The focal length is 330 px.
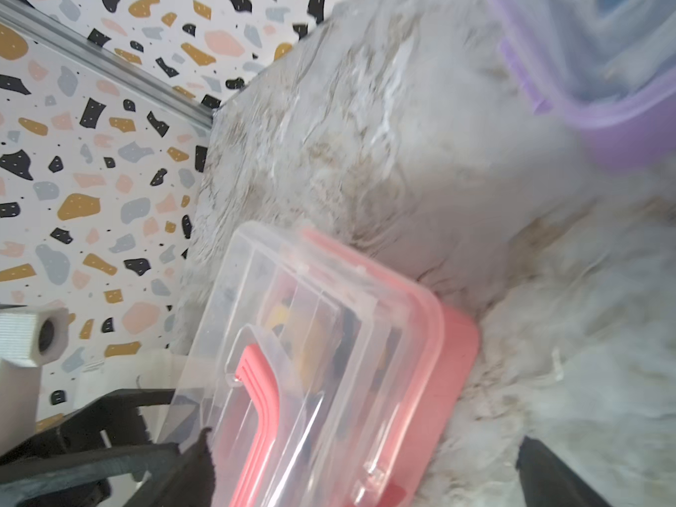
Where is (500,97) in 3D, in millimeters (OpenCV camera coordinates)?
(127, -113, 253)

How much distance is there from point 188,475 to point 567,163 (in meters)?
0.25

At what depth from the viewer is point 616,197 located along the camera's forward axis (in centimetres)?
18.2

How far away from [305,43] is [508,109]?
1.187 ft

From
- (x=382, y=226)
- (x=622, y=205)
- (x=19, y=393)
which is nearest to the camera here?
(x=622, y=205)

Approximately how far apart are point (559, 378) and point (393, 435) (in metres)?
0.10

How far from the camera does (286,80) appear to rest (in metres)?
0.52

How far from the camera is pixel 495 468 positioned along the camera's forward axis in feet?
0.64

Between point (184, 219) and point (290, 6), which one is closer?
point (290, 6)

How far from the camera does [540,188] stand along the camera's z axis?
0.21 meters

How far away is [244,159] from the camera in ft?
1.86

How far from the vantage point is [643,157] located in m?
0.17

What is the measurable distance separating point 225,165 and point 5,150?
1.064 ft

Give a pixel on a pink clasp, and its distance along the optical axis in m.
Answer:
(369, 506), 0.165 m

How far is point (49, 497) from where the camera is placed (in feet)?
0.57

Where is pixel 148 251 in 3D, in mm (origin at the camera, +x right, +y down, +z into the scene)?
(-368, -2, 694)

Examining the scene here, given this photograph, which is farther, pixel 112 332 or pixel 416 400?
pixel 112 332

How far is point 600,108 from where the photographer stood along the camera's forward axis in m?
0.14
